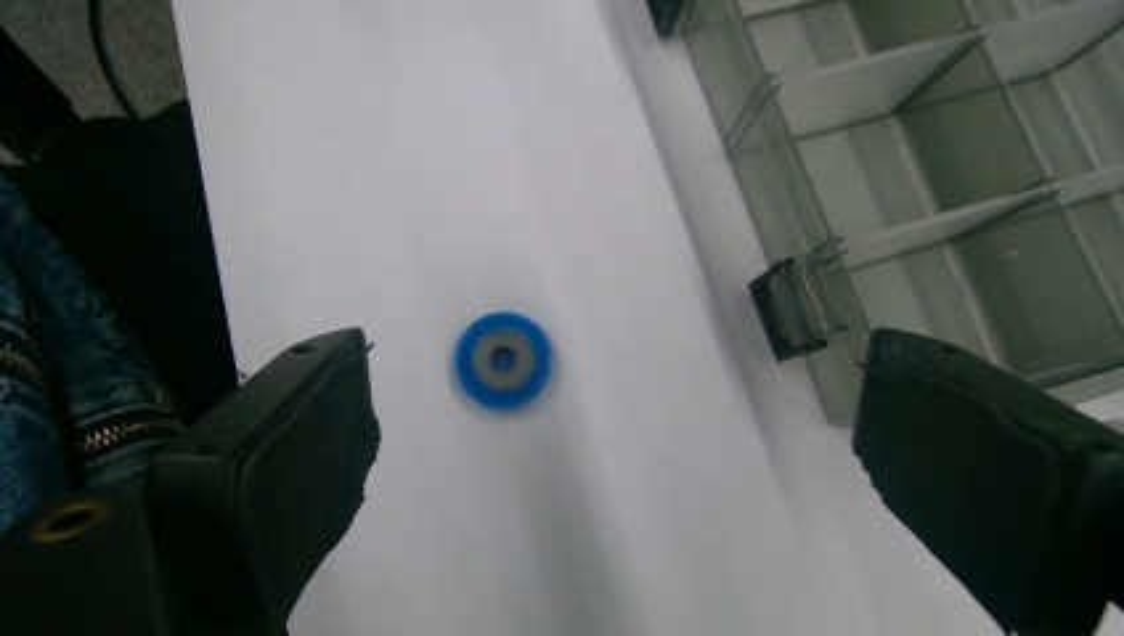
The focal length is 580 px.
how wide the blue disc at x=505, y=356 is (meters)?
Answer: It's about 0.029 m across.
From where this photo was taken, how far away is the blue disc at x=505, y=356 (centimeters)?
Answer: 17.4 cm from the camera.
